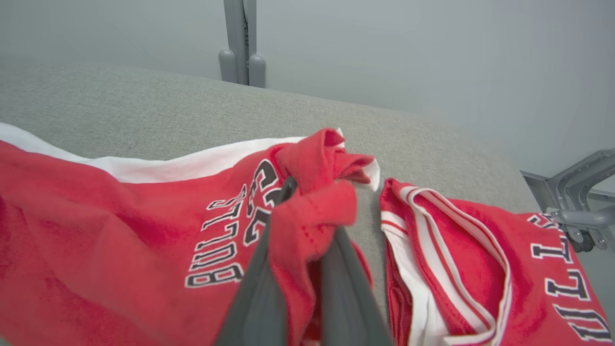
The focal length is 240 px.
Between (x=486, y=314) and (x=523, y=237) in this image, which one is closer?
(x=486, y=314)

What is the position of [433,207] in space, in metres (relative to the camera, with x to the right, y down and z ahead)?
(0.103, 0.031, 0.190)

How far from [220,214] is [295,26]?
45.9cm

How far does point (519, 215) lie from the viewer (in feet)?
0.706

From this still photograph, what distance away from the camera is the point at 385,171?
0.811 ft

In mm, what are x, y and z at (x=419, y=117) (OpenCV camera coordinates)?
(161, -76, 335)

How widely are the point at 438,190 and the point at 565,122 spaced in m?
0.658

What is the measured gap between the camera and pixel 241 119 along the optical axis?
0.854 ft

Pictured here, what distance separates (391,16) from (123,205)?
1.703ft

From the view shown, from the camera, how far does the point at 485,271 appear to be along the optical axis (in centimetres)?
17.6

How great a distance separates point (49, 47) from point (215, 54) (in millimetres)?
430

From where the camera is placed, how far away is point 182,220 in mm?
148

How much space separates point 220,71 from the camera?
0.557 m

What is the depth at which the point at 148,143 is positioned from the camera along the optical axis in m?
0.220

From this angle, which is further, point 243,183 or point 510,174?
point 510,174

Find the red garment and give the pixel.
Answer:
(96, 211)

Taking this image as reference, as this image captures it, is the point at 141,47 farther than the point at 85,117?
Yes

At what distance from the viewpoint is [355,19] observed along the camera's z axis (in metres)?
0.457
